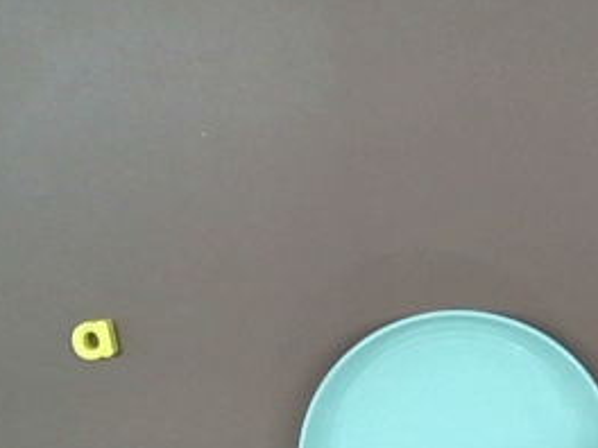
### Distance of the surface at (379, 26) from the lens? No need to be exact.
536 mm

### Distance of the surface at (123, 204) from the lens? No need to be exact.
578 mm

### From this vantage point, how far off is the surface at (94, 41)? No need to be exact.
573 mm

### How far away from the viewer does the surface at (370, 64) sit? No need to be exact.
539 mm

